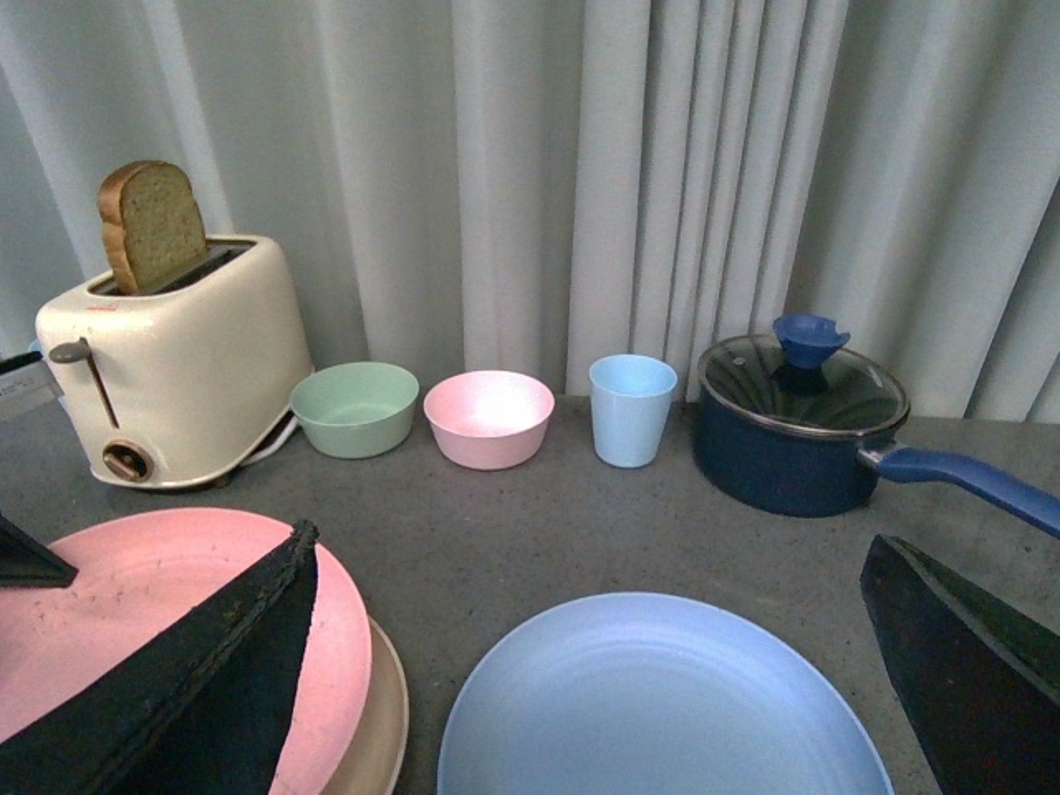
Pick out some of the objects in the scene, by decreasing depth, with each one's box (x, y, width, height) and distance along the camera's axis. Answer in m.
1. green bowl: [292, 361, 127, 98], 0.658 m
2. pink bowl: [424, 371, 131, 99], 0.636 m
3. glass pot lid: [697, 316, 212, 121], 0.543 m
4. bread slice: [98, 161, 109, 134], 0.538 m
5. light blue cup: [590, 354, 87, 115], 0.533 m
6. dark blue pot: [694, 389, 185, 128], 0.512 m
7. cream toaster: [36, 235, 277, 254], 0.491 m
8. light blue plate: [437, 593, 456, 202], 0.384 m
9. beige plate: [321, 618, 88, 177], 0.325 m

